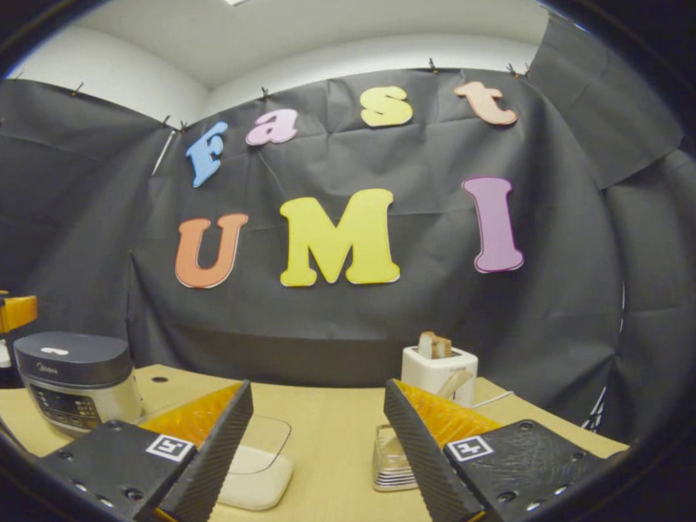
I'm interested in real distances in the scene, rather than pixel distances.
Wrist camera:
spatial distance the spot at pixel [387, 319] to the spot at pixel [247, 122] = 985 millimetres
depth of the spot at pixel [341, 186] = 782 millimetres
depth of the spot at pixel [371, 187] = 770 millimetres
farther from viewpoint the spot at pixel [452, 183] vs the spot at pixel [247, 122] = the spot at pixel [247, 122]
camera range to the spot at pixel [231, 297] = 761 millimetres
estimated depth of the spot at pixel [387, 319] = 682 millimetres
